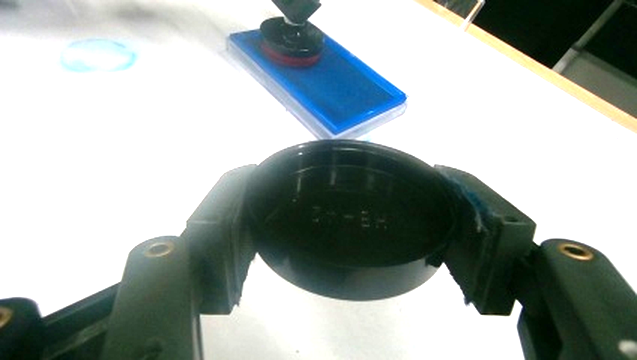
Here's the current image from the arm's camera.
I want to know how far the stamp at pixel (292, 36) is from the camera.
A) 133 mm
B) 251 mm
B)
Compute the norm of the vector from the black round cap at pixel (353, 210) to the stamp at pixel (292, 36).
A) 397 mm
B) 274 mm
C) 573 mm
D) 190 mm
D)
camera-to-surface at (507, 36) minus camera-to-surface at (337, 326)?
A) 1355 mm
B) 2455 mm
A)
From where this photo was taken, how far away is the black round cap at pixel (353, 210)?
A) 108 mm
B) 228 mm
A)
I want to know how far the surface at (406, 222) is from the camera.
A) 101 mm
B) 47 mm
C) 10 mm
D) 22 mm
A)
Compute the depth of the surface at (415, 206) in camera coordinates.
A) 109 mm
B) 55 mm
A)
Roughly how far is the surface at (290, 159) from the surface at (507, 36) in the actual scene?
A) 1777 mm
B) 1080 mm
A)
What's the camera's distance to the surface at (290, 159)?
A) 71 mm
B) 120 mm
B)
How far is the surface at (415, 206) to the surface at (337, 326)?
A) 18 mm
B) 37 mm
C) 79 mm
C)
